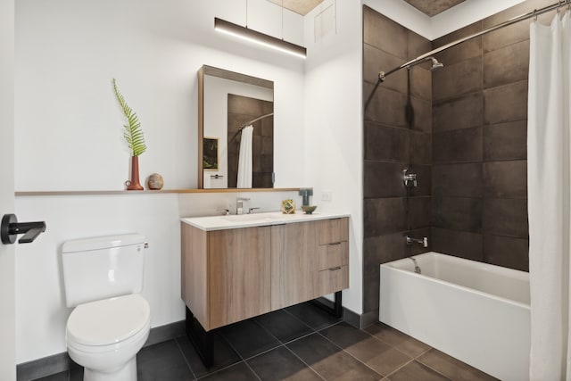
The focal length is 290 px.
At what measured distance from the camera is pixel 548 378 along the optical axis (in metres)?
1.48

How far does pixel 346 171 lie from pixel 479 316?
1.35 metres

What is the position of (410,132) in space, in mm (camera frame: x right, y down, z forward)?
(1172, -542, 2701)

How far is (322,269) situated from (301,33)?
232 cm

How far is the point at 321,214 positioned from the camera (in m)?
2.46

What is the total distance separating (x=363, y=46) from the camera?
7.66ft

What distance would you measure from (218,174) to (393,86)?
1.71 metres

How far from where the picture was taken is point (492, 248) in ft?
8.15

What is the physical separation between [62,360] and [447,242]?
321cm

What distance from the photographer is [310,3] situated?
108 inches

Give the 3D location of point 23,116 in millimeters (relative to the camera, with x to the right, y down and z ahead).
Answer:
(-1601, -453, 1766)

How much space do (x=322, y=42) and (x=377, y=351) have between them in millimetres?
2641

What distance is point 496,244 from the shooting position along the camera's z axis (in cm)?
246

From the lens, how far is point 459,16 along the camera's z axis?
2.68 m

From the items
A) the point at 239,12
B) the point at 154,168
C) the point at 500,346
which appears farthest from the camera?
the point at 239,12

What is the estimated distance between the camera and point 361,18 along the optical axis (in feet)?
7.61

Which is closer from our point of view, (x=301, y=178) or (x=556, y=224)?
(x=556, y=224)

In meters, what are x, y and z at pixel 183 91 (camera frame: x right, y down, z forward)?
(-0.82, -0.79, 2.31)

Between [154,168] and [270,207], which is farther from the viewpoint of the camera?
[270,207]

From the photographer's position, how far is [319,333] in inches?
90.2

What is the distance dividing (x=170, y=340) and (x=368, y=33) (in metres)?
2.88

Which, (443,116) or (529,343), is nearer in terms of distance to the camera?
(529,343)

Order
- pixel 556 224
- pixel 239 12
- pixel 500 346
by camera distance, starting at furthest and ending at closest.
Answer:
pixel 239 12 → pixel 500 346 → pixel 556 224
